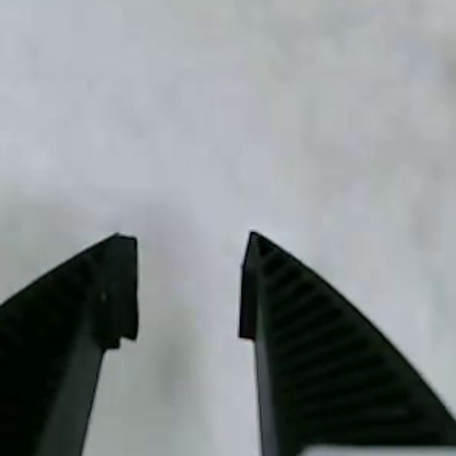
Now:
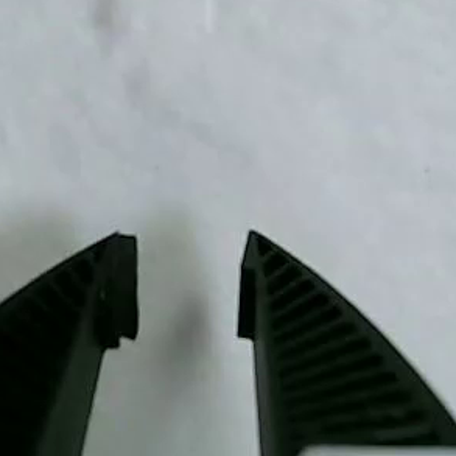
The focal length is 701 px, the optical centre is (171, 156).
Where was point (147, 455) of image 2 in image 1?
out of view
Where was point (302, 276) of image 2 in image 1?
on the gripper
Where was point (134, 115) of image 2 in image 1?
hidden
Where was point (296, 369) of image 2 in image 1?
on the gripper
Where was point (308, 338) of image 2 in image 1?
on the gripper
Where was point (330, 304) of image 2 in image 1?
on the gripper
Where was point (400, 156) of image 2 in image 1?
out of view
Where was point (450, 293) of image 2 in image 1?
out of view
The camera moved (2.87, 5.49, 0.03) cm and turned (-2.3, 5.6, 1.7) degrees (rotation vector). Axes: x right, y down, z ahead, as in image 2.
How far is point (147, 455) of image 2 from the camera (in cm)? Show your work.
In image 1: out of view, so can't triangulate
Depth ~ 13.5 cm
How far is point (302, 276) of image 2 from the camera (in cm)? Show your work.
In image 1: it moves with the camera, so can't triangulate
Depth ~ 11.4 cm
